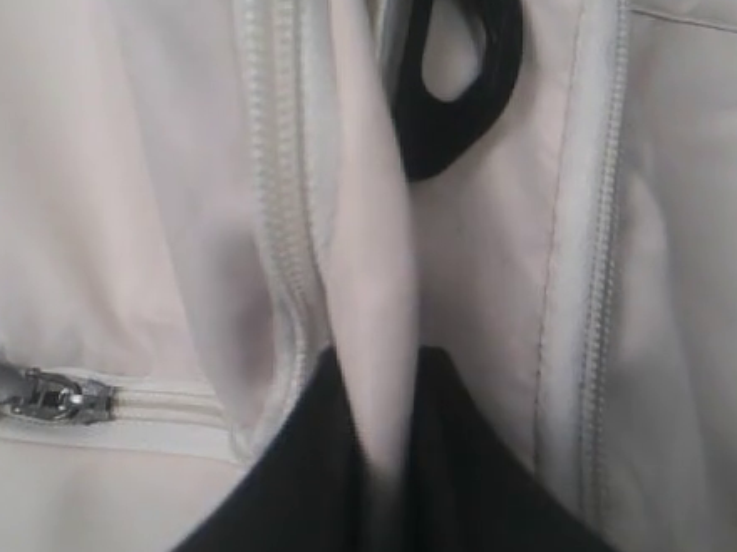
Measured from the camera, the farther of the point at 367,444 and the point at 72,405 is the point at 72,405.
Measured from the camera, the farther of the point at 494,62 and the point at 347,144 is the point at 494,62.
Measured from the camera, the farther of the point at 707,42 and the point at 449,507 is the point at 707,42.
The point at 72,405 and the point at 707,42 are 11.3 inches apart.
